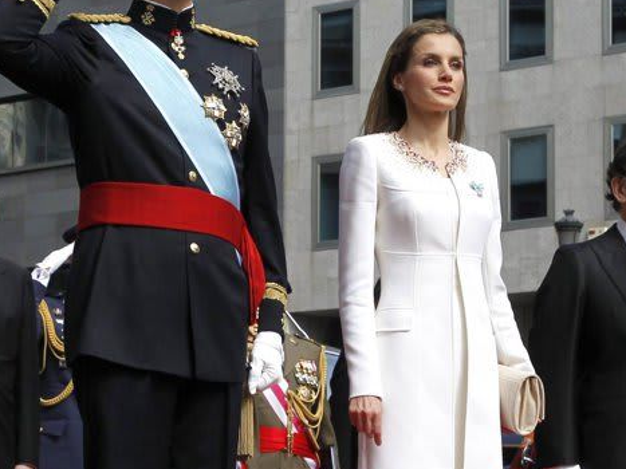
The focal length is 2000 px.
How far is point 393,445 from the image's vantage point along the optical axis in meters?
6.14

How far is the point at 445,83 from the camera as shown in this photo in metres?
6.33

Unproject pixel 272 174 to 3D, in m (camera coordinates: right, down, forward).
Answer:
(-0.12, -0.18, 5.95)

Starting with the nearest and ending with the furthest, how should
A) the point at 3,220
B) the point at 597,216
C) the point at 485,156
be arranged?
the point at 485,156 → the point at 597,216 → the point at 3,220

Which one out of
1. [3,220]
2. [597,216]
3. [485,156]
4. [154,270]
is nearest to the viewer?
[154,270]

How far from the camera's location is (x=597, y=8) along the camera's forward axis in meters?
35.4

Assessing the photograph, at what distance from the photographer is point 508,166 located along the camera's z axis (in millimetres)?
36121

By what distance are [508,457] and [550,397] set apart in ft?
14.8

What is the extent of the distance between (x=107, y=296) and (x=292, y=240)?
32274 mm

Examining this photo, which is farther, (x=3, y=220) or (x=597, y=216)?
(x=3, y=220)

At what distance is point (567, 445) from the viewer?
6755mm

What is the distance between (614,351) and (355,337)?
1102 mm

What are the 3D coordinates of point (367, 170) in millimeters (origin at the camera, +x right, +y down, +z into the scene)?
(171, -198, 6292)

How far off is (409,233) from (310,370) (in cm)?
373

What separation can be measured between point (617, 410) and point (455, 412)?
0.80 m

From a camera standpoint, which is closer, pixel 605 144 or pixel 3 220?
pixel 605 144

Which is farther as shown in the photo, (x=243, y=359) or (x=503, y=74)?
(x=503, y=74)

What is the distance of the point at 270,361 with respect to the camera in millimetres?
5629

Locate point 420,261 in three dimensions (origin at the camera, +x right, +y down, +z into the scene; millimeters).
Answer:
(333, 86, 6265)

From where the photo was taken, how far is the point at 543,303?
694 cm

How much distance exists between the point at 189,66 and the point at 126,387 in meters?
0.96

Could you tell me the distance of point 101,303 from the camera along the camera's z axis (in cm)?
548

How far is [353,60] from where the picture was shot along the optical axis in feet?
124
